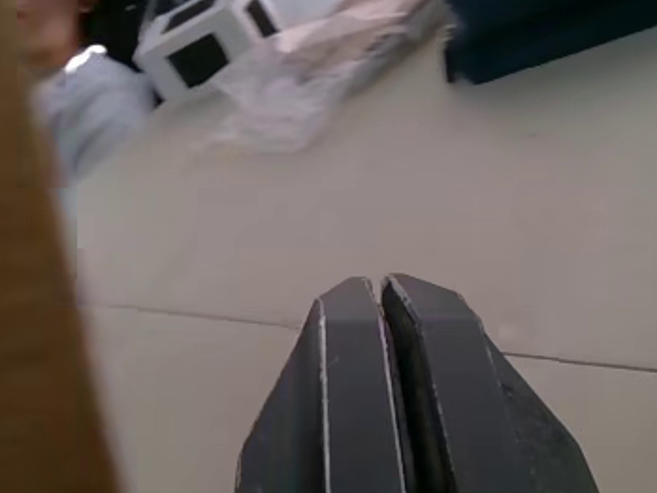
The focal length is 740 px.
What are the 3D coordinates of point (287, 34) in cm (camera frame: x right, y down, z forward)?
(-3.2, -16.5, 57.8)

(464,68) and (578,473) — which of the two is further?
(464,68)

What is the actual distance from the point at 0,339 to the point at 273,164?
0.423 metres

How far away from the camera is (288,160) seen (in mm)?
483

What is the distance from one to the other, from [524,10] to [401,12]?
0.146 meters

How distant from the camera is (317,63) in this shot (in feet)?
1.743

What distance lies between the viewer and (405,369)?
0.241 feet

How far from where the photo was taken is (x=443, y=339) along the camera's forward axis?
0.074 m

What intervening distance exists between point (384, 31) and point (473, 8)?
126mm

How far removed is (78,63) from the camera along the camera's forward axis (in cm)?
105.1

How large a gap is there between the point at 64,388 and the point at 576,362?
19.0cm

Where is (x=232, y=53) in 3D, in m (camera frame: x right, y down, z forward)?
(-0.088, -0.176, 0.678)

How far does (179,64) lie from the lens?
0.693 m

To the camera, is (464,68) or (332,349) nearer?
(332,349)

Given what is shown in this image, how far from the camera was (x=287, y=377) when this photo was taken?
0.074 metres

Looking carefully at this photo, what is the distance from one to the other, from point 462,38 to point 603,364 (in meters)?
0.233

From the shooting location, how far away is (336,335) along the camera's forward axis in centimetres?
7.5

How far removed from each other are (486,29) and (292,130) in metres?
0.158

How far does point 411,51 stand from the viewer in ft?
1.672

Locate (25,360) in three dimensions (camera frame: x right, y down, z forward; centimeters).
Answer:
(-3.1, 1.2, 7.4)
